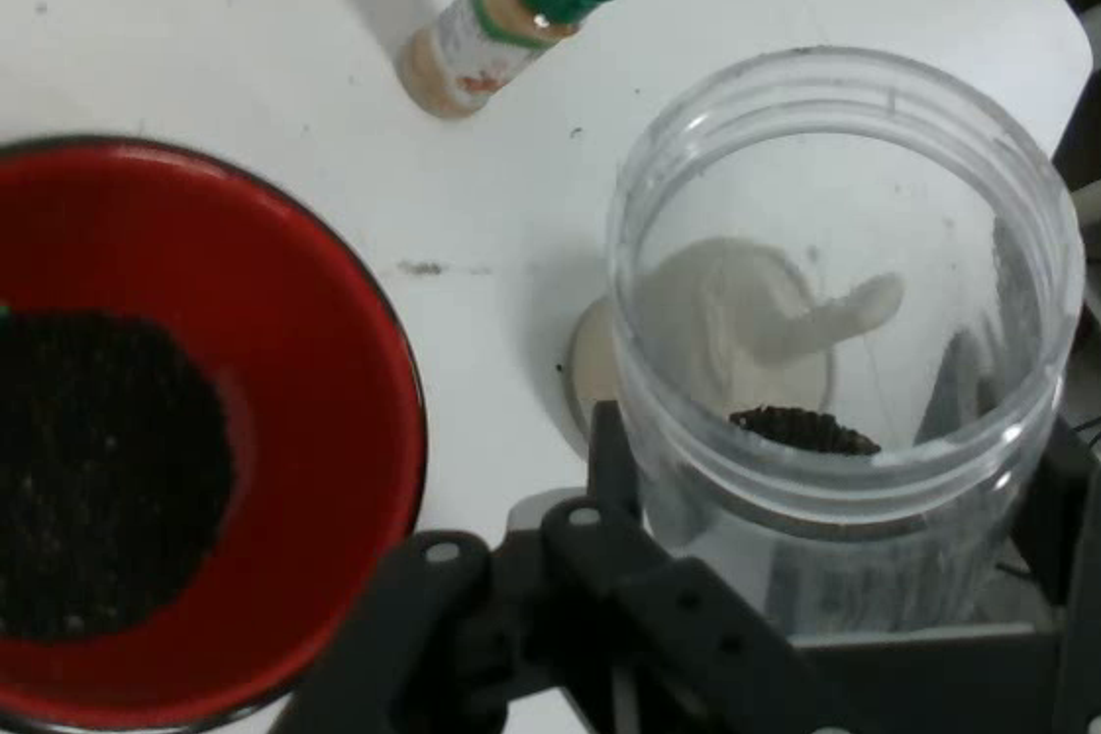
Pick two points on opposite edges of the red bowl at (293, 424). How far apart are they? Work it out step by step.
Real span ≈ 14.7 cm
Edges: (212, 159), (212, 727)
Span in pixels = 727 - 159 = 568 px
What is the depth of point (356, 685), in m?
0.113
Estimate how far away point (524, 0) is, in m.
0.397
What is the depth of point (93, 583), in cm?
31.6
